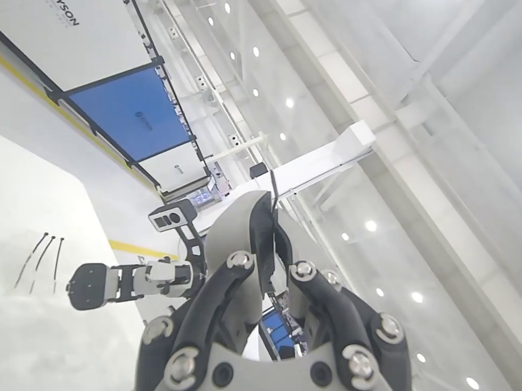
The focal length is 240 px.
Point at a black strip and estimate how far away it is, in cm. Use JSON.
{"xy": [118, 75], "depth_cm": 196.8}
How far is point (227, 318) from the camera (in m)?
0.085
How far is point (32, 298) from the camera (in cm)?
38.1
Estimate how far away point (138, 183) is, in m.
3.125
